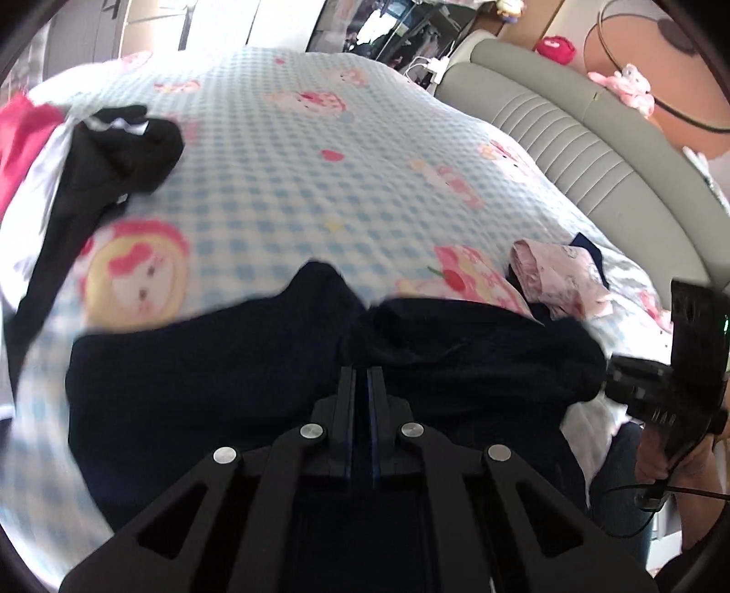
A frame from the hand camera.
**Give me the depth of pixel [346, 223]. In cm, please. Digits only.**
28.0

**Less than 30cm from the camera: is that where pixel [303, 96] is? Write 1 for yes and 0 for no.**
0

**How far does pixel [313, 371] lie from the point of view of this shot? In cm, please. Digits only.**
15.1

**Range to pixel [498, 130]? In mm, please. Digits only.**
677

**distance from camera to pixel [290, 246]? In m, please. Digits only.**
0.235

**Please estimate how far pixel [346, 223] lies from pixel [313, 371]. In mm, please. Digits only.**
176

